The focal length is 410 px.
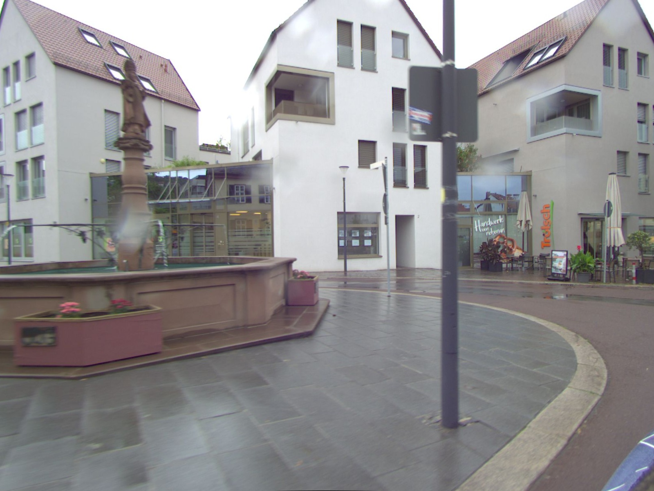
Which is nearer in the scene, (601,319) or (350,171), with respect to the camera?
(601,319)

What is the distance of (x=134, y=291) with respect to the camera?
534cm

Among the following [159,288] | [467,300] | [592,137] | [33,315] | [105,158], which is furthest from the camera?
[105,158]

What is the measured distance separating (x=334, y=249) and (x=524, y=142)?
44.2 ft

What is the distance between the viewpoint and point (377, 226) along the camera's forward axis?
847 inches

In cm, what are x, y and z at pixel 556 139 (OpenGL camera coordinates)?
(1262, 560, -2219)

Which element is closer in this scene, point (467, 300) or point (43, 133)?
point (467, 300)

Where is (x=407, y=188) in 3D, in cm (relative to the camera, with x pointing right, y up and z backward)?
(437, 295, -2198)

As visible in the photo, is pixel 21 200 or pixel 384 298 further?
pixel 21 200

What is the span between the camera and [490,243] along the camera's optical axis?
74.3 ft

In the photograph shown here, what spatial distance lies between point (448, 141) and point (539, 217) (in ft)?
75.6

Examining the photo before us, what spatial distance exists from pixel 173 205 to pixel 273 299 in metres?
17.0

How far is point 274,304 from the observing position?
24.3 feet

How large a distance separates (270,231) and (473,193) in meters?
11.8

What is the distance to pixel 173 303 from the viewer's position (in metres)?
5.65

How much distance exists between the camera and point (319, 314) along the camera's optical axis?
782 inches

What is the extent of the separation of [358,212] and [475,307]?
41.4 feet

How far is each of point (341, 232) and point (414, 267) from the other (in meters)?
4.50

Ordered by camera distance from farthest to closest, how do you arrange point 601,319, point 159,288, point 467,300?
point 467,300 → point 601,319 → point 159,288

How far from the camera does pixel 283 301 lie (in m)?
8.16

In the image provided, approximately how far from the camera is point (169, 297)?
565cm

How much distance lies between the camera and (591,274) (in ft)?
50.2

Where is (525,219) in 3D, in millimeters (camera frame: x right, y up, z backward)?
(10455, 1309, -21308)
